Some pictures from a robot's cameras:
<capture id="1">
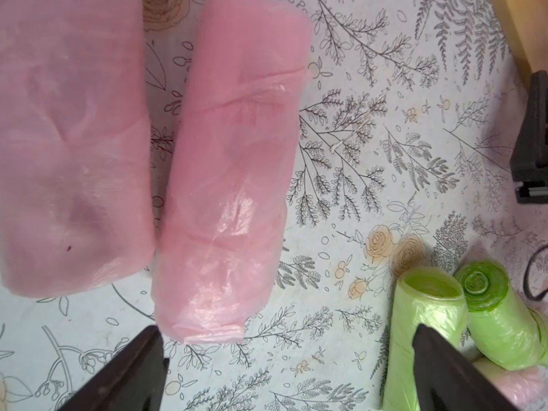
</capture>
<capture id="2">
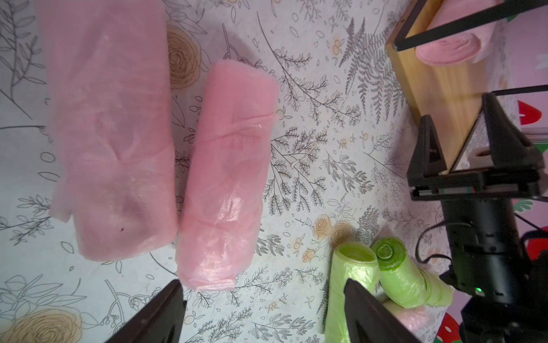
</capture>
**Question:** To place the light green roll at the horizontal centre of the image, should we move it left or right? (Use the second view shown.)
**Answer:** Left.

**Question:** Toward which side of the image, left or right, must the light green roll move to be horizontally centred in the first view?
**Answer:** Left.

